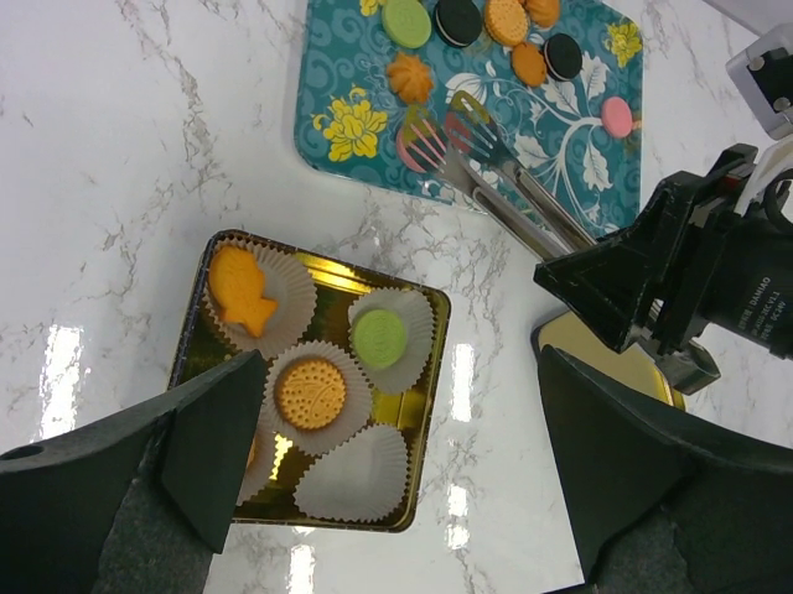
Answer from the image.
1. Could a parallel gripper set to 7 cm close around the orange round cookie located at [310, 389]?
Yes.
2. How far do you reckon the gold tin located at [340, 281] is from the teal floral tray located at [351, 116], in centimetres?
13.8 cm.
